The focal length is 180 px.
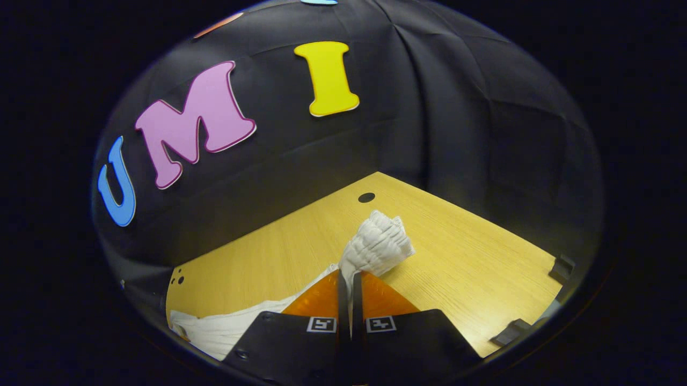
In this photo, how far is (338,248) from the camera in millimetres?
395

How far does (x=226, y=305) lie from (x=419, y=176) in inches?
33.28

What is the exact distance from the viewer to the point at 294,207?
604 millimetres

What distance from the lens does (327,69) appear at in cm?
35.6

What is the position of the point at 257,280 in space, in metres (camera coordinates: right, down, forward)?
(-0.221, 0.240, 0.351)

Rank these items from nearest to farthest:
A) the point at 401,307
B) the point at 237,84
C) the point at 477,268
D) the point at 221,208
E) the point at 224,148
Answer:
the point at 401,307, the point at 477,268, the point at 237,84, the point at 224,148, the point at 221,208

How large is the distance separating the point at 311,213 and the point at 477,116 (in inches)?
26.70

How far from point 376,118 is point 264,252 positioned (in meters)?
0.62

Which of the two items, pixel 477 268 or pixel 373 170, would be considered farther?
pixel 373 170

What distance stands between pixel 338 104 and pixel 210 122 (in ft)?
1.21

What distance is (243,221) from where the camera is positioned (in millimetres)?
530

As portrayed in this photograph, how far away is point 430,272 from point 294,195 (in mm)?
485

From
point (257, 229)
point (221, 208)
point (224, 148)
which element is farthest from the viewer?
point (257, 229)

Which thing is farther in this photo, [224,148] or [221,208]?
[221,208]

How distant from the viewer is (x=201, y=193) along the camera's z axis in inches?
15.42

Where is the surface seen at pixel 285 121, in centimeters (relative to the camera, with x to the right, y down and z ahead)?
(-16.0, -23.3, 40.8)

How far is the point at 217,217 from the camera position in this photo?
1.535 feet

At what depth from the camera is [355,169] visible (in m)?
0.63

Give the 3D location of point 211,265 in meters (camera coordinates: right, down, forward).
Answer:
(-0.485, 0.284, 0.440)

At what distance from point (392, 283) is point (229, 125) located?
54.1 centimetres

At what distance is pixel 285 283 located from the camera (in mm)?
327

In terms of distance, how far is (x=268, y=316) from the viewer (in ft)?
0.20

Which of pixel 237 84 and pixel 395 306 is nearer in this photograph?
pixel 395 306
